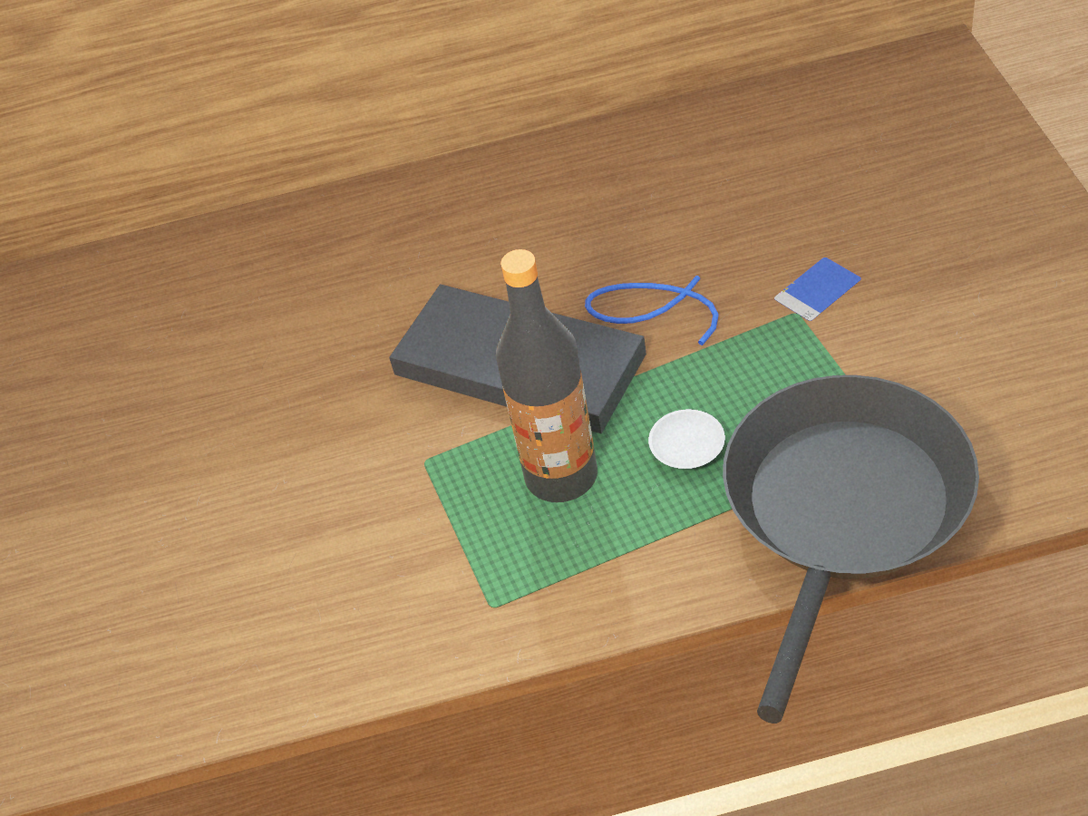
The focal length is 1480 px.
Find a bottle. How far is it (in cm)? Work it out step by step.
Pixel: (544, 390)
Endpoints: (503, 383), (579, 368)
Span in the image = sqrt((579 - 503)^2 + (383 - 368)^2) = 77 px
Physical span: about 7.2 cm
Depth = focal length * physical span / span in the image = 1480 * 7.2 / 77 = 138.4 cm
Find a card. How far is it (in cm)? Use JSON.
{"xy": [817, 288], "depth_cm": 163.9}
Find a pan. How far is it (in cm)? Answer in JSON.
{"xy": [845, 490], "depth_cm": 145.1}
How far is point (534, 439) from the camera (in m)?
1.42
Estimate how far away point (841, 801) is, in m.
1.05
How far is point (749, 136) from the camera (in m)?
1.82
